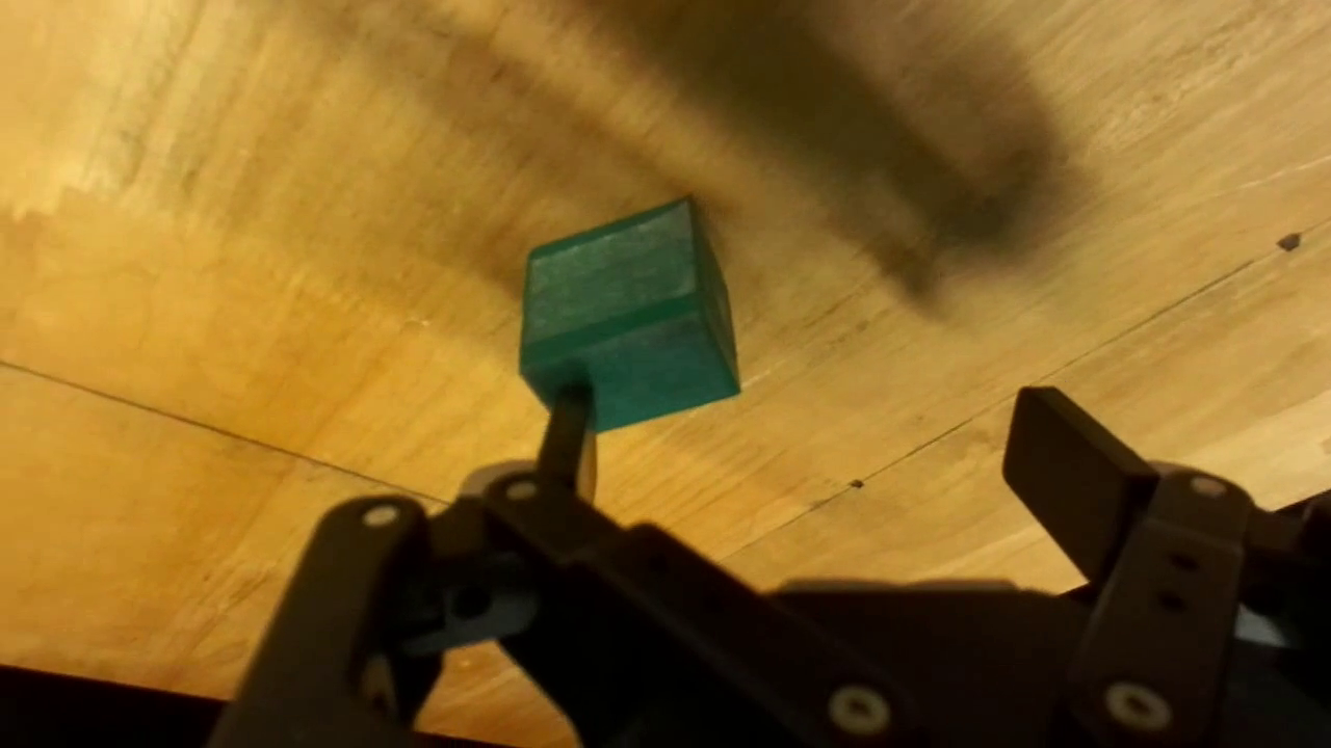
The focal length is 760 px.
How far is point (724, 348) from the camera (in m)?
0.149
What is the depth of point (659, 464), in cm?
23.3
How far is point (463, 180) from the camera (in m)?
0.158
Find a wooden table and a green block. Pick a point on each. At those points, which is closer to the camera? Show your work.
Wooden table: pixel (207, 322), depth ≈ 18.2 cm
Green block: pixel (625, 312), depth ≈ 14.5 cm
Depths: 14.5 < 18.2
Answer: green block
